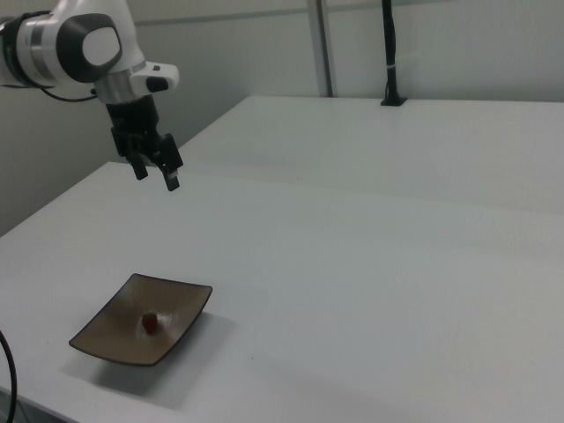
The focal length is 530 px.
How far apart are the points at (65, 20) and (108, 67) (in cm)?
8.2
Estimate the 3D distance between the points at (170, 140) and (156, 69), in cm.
11.4
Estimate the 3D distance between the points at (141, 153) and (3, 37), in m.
0.27
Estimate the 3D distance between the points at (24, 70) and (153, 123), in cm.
20.9
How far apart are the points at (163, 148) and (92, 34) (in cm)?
21.0
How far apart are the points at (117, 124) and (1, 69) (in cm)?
18.4
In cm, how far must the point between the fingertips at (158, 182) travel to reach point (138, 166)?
5.0
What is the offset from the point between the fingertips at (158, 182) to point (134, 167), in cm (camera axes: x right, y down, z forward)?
-4.4, -2.7, 0.6
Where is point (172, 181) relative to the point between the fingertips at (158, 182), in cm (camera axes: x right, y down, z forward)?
3.5, 0.0, -4.8
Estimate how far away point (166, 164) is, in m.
0.88
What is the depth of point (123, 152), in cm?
96.3
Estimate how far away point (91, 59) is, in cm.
72.2
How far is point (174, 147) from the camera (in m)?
0.88
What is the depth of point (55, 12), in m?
0.72
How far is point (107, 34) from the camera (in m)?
0.74
